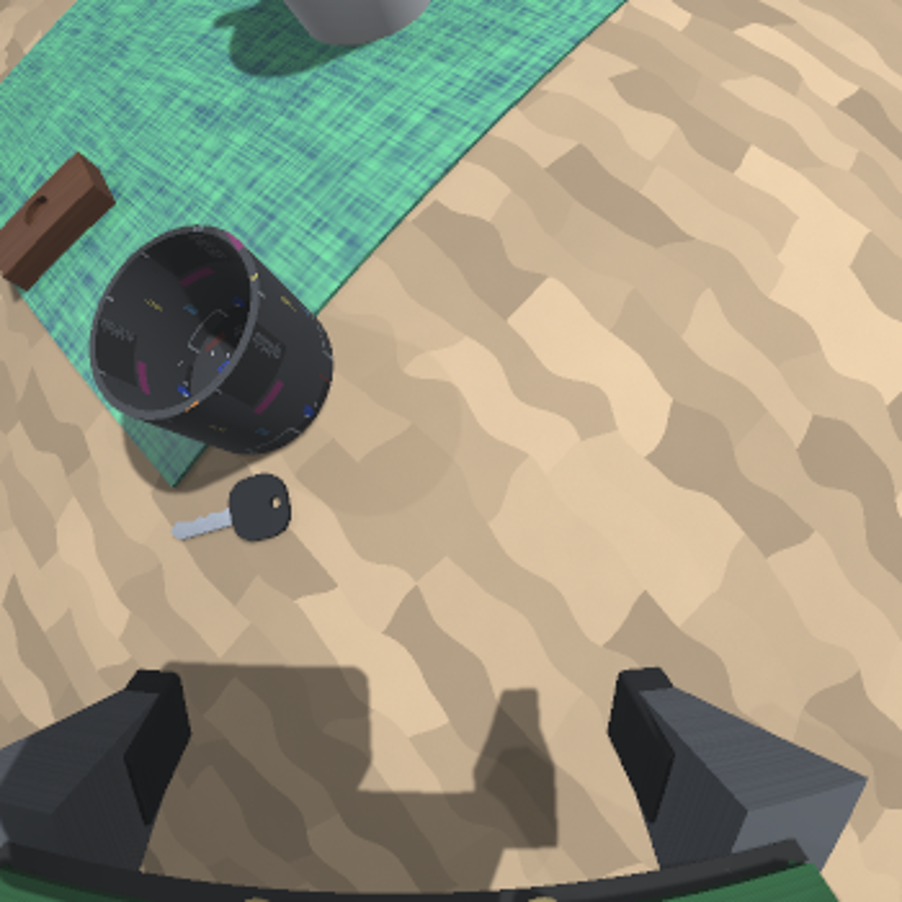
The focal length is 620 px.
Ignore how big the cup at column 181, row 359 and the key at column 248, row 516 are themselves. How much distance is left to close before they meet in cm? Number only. 0.7
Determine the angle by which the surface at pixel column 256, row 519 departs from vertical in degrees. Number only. 89
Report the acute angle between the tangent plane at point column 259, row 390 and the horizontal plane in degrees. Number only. 90
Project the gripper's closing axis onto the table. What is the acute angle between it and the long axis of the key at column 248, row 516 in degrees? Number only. 13
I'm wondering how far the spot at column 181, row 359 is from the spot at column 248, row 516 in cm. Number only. 6.4
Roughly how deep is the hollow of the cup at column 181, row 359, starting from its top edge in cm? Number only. 5.6
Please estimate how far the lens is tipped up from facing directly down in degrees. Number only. 14
